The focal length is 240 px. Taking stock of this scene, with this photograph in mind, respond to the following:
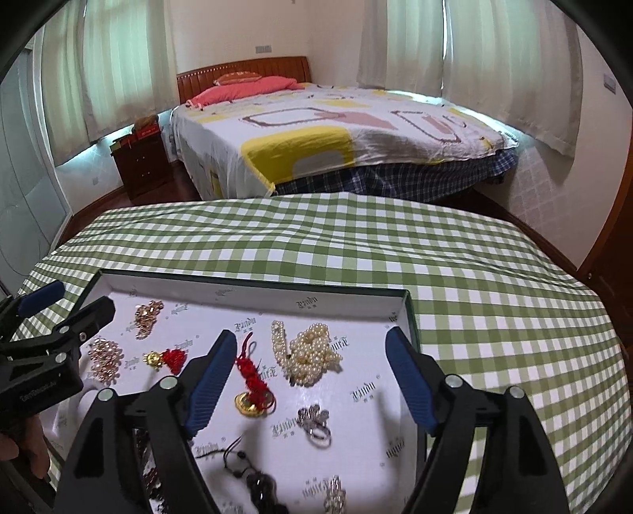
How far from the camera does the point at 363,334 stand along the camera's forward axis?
7.31 inches

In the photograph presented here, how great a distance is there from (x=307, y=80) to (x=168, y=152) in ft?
5.407

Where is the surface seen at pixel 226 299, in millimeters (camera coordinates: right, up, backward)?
(-72, -24, -203)

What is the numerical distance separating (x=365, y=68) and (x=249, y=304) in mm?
2080

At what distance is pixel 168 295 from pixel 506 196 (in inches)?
65.51

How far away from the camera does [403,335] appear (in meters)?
0.103

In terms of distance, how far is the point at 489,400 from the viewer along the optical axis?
60 mm

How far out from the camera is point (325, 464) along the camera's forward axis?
0.119m

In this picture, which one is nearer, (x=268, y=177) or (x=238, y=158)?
(x=238, y=158)

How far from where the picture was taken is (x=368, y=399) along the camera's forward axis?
149 mm

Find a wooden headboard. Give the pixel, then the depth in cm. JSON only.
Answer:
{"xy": [278, 67], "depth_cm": 182.3}

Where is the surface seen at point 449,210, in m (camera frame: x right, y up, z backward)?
(0.231, 0.100, -0.342)

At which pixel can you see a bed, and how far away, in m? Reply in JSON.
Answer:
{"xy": [336, 130], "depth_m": 0.408}

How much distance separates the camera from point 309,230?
1.012 feet

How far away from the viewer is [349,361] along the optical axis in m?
0.171

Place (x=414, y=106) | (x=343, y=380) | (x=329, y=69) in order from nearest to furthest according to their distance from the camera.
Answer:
(x=343, y=380) → (x=414, y=106) → (x=329, y=69)

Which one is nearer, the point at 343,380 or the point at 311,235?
the point at 343,380

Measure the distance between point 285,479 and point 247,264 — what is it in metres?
0.195

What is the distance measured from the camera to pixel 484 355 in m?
0.161
